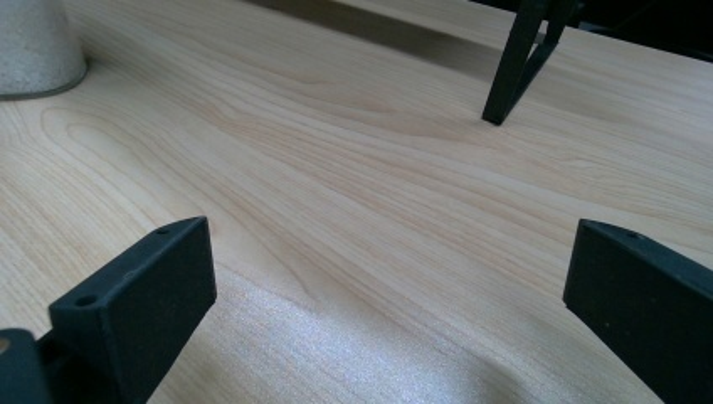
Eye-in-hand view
Question: How far does pixel x=661, y=265 sit from pixel x=249, y=224? Answer in millimetres. Format: JSON
Answer: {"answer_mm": 154}

Question: what is distance of pixel x=520, y=320 to the camera
Answer in millimetres. Format: JSON
Answer: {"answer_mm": 155}

Question: Is pixel x=660, y=216 less than 400 mm out from the lens? Format: JSON
Answer: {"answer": true}

Question: Depth comparison between pixel x=187, y=120 and pixel x=340, y=197: which is farther? Format: JSON
Answer: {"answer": "pixel x=187, y=120"}

Question: Distance from camera: which is greater, pixel x=661, y=265 or pixel x=310, y=302? Format: JSON
Answer: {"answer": "pixel x=310, y=302"}

Question: What's the distance from my viewpoint to pixel x=249, y=224? Answer in millimetres. Format: JSON
Answer: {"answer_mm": 177}

Question: How far apart, point to point, are pixel x=520, y=320 and pixel x=340, y=197? Answer in millimetres. Format: JSON
Answer: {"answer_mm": 105}

Question: How far is pixel x=660, y=216 from pixel x=187, y=120? Answer in millimetres. Format: JSON
Answer: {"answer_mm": 304}

